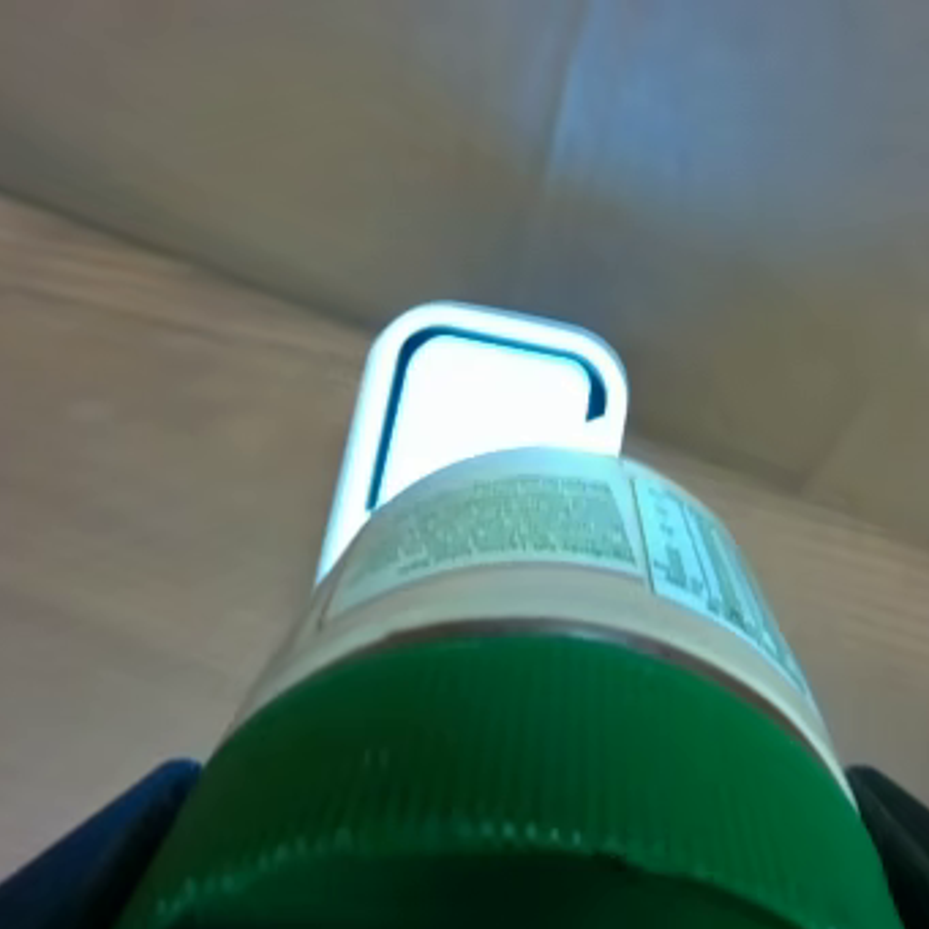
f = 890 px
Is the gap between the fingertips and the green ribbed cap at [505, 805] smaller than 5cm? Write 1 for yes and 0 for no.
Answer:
1
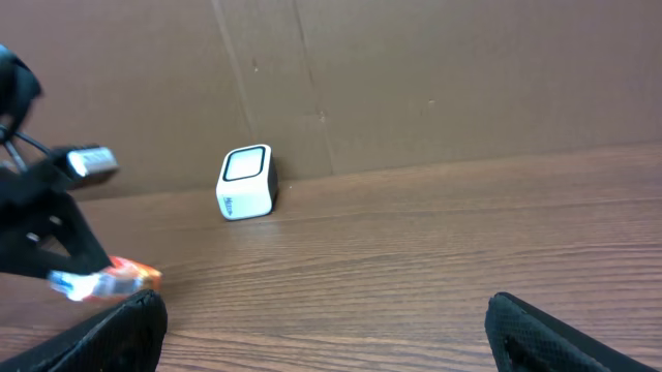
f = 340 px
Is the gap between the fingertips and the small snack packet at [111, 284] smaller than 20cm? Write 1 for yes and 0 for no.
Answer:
0
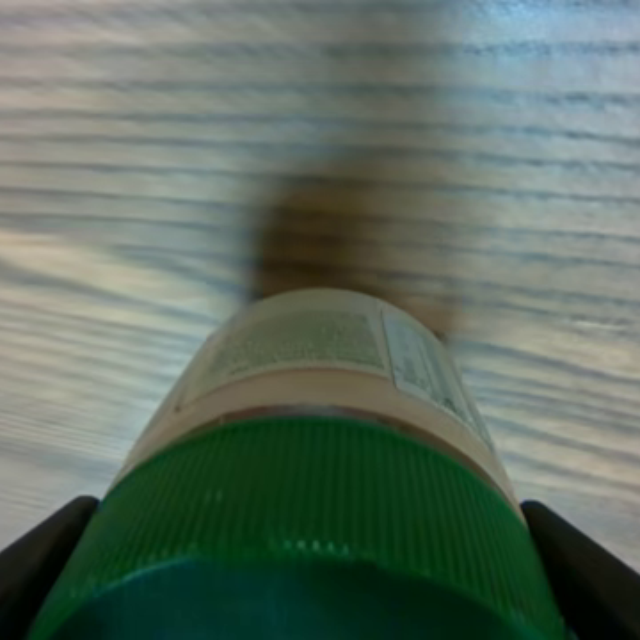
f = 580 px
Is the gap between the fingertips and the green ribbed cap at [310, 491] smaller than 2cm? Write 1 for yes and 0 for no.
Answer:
0
